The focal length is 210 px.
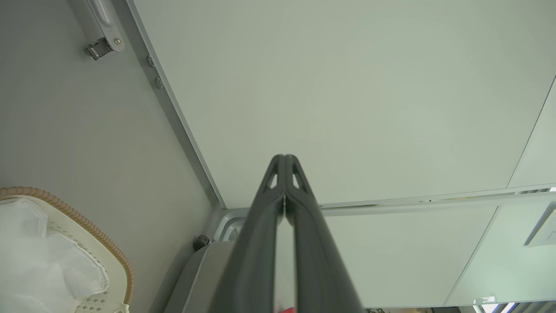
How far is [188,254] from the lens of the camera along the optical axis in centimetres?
78.3

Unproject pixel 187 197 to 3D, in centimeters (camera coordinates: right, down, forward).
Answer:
(-34.9, 18.7, 81.8)

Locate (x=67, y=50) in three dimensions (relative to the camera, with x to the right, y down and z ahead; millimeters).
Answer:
(-466, -220, 444)

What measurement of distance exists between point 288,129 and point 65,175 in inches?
22.55

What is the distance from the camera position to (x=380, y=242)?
987 mm

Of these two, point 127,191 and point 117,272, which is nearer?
point 117,272

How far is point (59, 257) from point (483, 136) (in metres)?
1.093

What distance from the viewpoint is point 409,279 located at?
3.729 ft

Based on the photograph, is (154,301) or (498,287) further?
(498,287)

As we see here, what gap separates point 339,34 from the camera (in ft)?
1.771

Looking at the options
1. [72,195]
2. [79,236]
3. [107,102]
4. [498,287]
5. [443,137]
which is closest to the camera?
[79,236]

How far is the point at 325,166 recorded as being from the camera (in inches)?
30.92

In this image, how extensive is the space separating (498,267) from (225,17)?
1634mm

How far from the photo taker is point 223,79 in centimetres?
63.6

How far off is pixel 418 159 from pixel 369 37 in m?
0.454

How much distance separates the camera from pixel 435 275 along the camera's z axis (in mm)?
1094

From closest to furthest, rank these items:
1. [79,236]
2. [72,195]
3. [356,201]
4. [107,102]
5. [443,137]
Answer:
[79,236] → [72,195] → [107,102] → [443,137] → [356,201]

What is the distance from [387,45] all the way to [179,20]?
0.553 metres

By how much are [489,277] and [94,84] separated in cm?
187.0

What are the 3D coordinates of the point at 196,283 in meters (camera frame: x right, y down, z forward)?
(-0.239, 0.396, 0.612)

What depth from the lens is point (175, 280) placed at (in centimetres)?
69.8

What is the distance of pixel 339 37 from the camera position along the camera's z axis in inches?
21.39

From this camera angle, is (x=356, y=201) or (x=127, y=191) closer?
(x=127, y=191)
